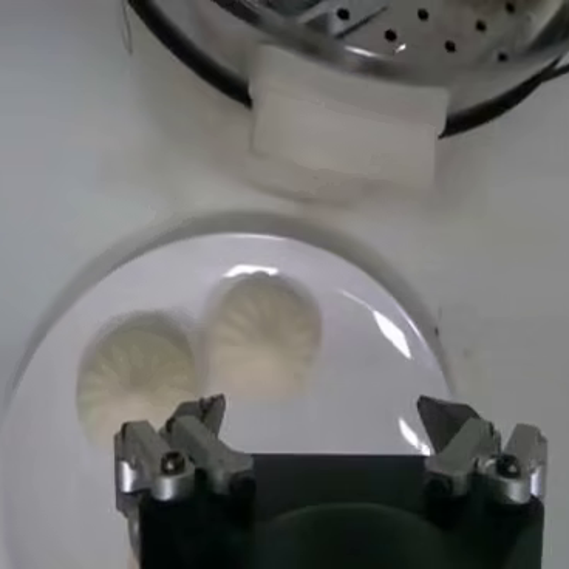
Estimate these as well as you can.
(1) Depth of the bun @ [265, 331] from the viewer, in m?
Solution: about 0.376 m
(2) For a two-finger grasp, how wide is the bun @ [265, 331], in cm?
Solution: about 8.7 cm
